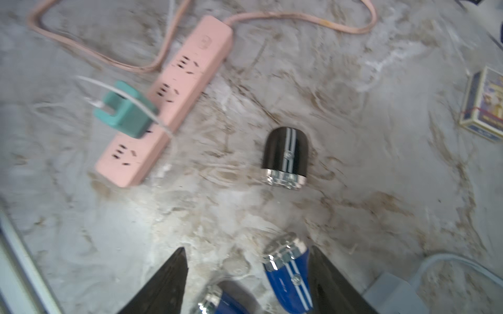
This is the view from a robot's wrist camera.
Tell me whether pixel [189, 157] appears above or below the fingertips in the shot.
Above
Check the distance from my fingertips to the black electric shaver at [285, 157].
Approximately 130 millimetres
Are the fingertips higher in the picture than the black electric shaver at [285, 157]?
No
